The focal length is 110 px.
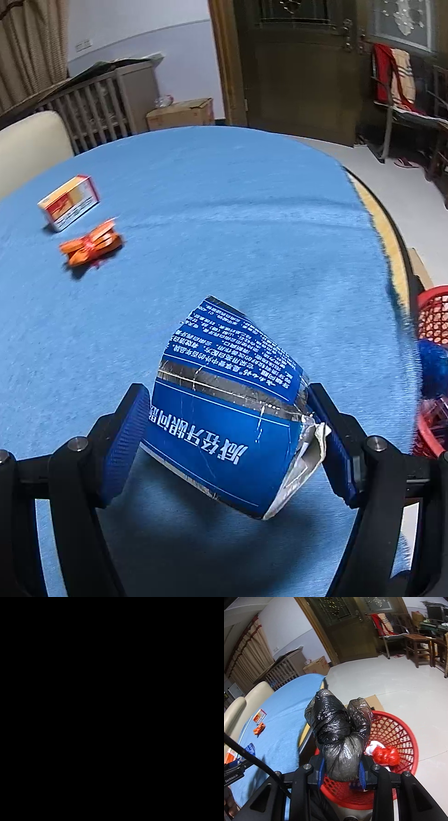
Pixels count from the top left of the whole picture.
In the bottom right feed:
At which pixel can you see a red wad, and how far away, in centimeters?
[385, 755], 23.1 centimeters

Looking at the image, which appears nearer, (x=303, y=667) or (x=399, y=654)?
(x=399, y=654)

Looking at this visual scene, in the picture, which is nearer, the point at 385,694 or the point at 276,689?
the point at 385,694

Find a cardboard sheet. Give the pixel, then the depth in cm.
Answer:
[372,702], 47.6 cm

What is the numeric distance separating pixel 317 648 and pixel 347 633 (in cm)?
79.1

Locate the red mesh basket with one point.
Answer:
[404,731]

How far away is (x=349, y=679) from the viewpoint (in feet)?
5.659

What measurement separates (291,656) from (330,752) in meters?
2.346

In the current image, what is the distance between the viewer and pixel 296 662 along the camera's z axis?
206.8 centimetres

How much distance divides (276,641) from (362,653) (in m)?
2.251

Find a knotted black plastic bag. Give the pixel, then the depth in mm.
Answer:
[338, 733], 113 mm

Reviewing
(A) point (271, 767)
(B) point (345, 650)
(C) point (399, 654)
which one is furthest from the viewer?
(B) point (345, 650)

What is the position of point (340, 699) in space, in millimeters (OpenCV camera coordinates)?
(53, -132, 1411)

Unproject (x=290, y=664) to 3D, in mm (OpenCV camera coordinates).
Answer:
(-946, -933, 1918)

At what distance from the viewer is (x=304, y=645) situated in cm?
220.7

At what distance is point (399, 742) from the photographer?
233 millimetres

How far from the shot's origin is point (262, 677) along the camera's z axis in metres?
2.095

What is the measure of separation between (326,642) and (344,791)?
2652 millimetres

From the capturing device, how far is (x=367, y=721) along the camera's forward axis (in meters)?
0.133

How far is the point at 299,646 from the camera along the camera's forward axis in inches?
86.31

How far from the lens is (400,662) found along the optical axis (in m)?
1.493
